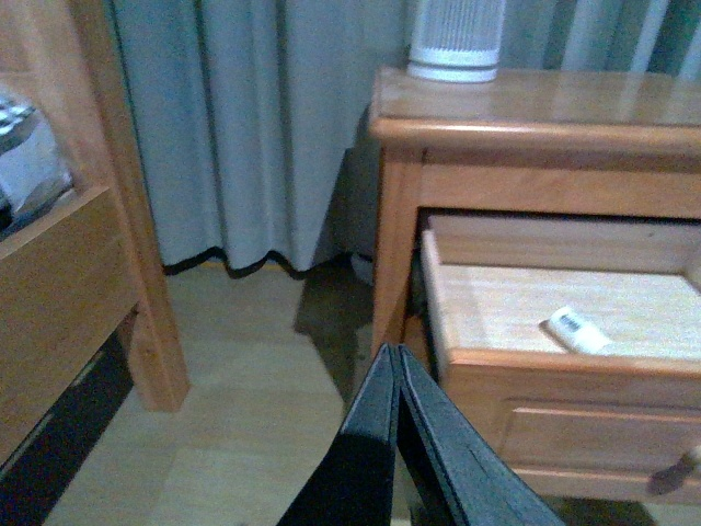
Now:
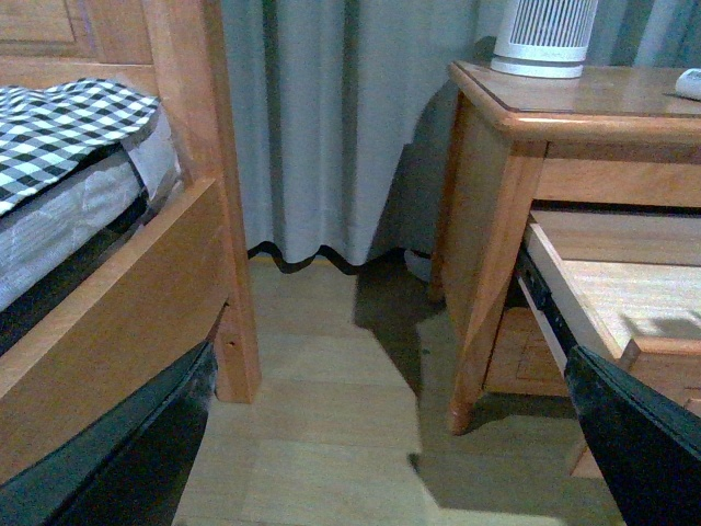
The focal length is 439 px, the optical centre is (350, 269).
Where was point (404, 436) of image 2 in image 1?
hidden
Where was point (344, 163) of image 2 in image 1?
[286, 168]
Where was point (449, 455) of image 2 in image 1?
hidden
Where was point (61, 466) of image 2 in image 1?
on the gripper
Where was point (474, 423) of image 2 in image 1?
hidden
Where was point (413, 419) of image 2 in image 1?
hidden
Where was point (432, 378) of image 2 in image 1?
hidden
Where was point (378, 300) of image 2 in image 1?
[324, 305]
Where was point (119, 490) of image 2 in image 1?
on the gripper
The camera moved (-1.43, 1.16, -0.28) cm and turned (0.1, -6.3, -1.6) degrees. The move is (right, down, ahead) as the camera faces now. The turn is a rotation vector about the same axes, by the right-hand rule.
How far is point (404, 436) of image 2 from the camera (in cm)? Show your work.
Same point in image 1: hidden, so can't triangulate
Depth by eye ≈ 66.9 cm
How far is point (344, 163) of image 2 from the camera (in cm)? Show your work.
Same point in image 1: (286, 168)
Lens distortion: small
Corrected for the turn = (286, 168) rotated by (-0.1, 6.3, 1.6) degrees = (338, 169)
Disparity in x = 338 - 344 = -6 px, too small to triangulate
Depth by eye ≈ 94.2 cm
